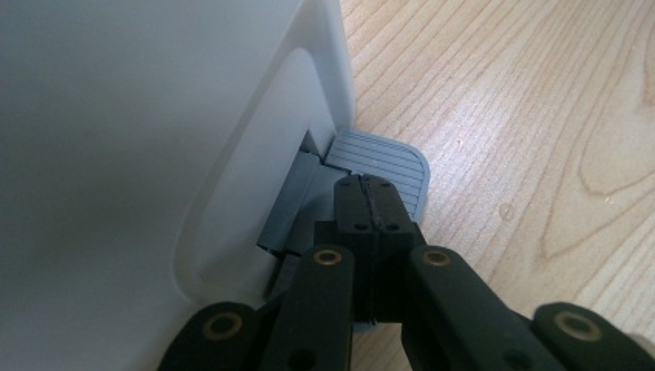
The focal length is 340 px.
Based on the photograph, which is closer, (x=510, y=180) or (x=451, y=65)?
(x=510, y=180)

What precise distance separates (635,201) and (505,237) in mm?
42

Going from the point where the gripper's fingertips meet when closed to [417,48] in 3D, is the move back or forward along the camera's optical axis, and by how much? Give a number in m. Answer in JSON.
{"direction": "forward", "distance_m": 0.038}

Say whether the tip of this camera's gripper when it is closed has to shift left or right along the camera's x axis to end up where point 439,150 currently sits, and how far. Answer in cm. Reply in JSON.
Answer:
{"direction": "right", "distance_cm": 3.4}

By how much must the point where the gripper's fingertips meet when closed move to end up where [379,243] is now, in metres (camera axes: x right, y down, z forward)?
(0.002, 0.005, -0.039)

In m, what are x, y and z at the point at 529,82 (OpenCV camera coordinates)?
(0.081, -0.041, 0.134)

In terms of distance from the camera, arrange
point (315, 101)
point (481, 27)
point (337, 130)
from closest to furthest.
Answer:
point (315, 101) < point (337, 130) < point (481, 27)

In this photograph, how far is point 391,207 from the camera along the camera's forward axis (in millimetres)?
85

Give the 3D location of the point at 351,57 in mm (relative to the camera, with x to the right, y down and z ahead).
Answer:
(11, -60, 156)

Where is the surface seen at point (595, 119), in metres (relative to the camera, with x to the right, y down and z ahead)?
(0.098, -0.024, 0.122)

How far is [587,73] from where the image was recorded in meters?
0.130

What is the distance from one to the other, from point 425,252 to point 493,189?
63mm

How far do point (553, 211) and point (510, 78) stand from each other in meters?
0.057

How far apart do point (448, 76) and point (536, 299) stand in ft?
0.300

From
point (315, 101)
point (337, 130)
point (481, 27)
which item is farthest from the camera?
point (481, 27)

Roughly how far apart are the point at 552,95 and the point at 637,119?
0.092 ft

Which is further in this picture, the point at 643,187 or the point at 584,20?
the point at 584,20

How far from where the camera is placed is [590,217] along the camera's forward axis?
0.110 metres

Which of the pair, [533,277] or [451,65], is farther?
[451,65]

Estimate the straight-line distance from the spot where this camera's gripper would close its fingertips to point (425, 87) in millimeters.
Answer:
65

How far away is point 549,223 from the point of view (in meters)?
0.112

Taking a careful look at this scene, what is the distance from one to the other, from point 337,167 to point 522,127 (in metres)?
0.075

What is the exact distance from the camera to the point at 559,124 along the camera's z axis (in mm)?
124

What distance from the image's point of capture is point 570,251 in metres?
0.107

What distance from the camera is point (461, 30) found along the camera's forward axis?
0.495ft

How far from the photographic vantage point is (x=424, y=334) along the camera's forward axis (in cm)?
6.5

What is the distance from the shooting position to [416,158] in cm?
12.3
